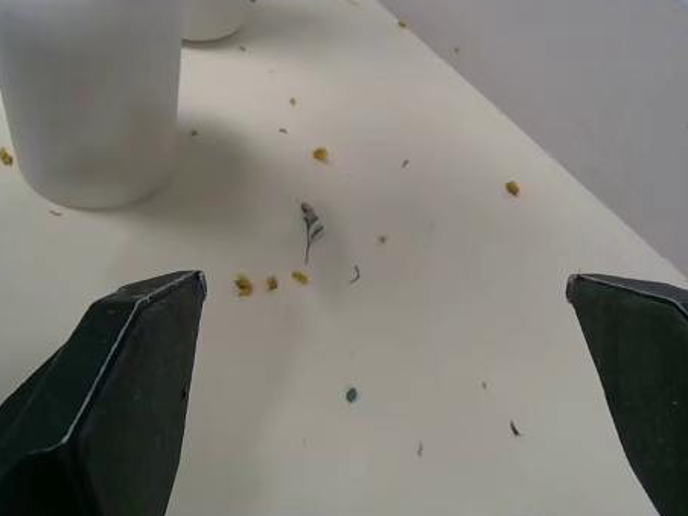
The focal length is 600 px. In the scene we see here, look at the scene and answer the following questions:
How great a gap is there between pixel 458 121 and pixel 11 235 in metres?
0.294

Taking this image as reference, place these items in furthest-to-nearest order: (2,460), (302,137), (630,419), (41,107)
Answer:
(302,137) → (41,107) → (630,419) → (2,460)

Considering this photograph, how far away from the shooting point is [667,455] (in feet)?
0.256

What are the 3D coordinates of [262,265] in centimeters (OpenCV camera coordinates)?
(-4.1, 0.4, 30.4)

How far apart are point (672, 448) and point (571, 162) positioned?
0.390m

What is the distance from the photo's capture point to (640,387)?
0.084 metres

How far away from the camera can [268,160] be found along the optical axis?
34.8cm

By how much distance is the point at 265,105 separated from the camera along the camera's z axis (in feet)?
1.234

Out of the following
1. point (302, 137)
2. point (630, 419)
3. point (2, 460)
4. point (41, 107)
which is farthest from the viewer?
point (302, 137)

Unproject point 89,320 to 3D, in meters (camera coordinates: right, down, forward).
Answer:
(-0.032, 0.008, 0.075)

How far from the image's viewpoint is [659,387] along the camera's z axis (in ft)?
0.261

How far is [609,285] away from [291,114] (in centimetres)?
30.9

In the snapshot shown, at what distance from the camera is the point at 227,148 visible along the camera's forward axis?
13.55 inches

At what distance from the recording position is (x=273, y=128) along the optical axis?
0.365m

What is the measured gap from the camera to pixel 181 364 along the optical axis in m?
0.091

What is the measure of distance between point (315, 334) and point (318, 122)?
0.154m

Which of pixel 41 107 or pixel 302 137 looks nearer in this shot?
pixel 41 107

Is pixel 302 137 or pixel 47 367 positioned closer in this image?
pixel 47 367

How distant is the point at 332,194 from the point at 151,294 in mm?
269

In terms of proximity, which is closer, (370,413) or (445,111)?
(370,413)

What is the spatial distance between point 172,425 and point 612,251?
1.180 feet

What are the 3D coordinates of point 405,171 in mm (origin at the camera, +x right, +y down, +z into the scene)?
(39, -55, 376)

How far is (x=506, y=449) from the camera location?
0.271m
